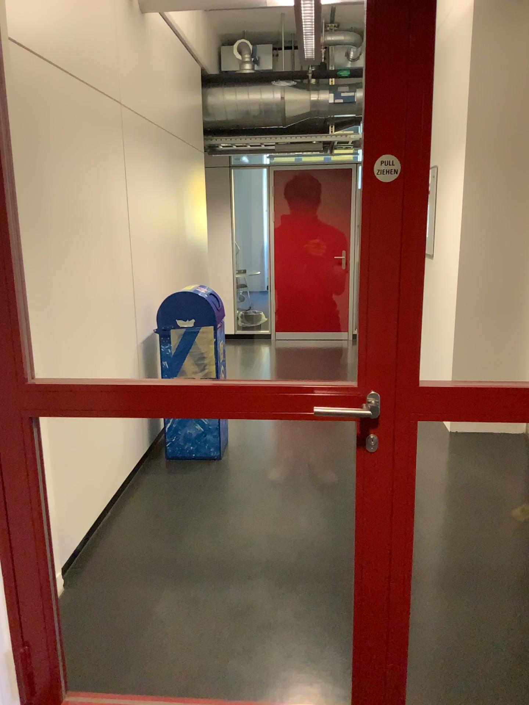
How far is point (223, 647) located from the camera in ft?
6.94

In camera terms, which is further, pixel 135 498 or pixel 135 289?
pixel 135 289

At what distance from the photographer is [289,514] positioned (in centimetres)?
307

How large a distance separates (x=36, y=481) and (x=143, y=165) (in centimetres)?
259

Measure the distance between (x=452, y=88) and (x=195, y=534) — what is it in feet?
11.2

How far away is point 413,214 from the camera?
137 centimetres

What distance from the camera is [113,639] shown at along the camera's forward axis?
215cm

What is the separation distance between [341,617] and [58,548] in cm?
118

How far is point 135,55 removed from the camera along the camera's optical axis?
11.6ft

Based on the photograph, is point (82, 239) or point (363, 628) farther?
point (82, 239)

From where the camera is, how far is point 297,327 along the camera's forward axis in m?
3.21

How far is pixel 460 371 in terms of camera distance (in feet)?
13.9

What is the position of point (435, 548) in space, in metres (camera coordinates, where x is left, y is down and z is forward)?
(-0.79, 0.92, 2.74)

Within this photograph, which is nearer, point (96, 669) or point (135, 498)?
point (96, 669)

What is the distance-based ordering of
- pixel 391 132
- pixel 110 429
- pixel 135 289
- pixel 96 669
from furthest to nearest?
pixel 135 289 > pixel 110 429 > pixel 96 669 > pixel 391 132

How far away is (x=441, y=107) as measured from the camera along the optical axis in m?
4.21

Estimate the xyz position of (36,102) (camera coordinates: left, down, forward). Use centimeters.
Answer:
(89, -96, 227)

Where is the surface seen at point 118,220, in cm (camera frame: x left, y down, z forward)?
(81, -71, 322)

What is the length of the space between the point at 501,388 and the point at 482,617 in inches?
50.4

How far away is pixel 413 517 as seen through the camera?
2.93 meters

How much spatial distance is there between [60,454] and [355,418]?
1.53 meters

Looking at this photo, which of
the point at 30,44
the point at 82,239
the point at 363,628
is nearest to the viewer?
the point at 363,628

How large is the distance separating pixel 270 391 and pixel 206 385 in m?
0.17
